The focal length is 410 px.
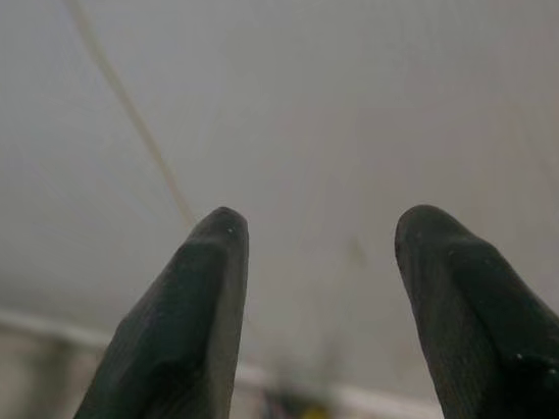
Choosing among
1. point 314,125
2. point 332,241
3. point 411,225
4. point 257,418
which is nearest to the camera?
point 411,225

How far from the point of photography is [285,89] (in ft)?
0.710

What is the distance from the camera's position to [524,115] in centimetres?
18.9

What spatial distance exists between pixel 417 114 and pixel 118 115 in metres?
0.189

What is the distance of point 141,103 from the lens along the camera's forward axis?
258 mm

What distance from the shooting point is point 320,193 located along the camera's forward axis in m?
0.273

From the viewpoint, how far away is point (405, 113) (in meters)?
0.207

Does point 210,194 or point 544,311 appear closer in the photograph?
point 544,311

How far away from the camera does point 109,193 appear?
1.167 feet

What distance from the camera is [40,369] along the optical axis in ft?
2.797

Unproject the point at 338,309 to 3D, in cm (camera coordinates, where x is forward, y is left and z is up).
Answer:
(39.4, -5.6, -9.5)

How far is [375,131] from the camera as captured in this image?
221 millimetres

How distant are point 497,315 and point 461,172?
182mm

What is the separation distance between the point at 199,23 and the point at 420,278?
0.169m

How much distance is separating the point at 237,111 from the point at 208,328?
0.632 ft

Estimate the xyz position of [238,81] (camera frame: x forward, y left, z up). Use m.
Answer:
(0.221, 0.022, 0.069)

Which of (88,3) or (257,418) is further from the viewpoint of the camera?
(257,418)

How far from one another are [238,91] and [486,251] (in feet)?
0.591

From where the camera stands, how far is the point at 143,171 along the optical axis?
316mm

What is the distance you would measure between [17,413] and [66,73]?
32.48 inches

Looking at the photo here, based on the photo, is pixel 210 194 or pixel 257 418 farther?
pixel 257 418

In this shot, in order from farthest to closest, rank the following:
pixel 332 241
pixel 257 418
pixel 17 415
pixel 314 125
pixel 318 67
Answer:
pixel 17 415, pixel 257 418, pixel 332 241, pixel 314 125, pixel 318 67

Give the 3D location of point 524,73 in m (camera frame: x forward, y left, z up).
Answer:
(0.174, -0.106, 0.058)
